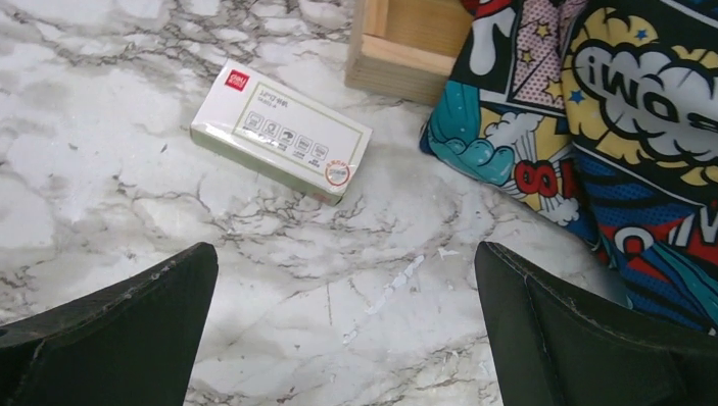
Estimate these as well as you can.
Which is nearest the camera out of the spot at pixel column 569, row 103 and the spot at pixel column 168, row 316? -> The spot at pixel column 168, row 316 is closer.
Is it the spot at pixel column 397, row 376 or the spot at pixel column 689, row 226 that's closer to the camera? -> The spot at pixel column 689, row 226 is closest.
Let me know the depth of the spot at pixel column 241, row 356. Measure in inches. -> It's 11.7 inches away.
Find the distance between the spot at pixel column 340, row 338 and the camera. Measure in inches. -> Looks like 12.4 inches.
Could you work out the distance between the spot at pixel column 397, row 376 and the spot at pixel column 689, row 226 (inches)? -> That's roughly 8.5 inches.
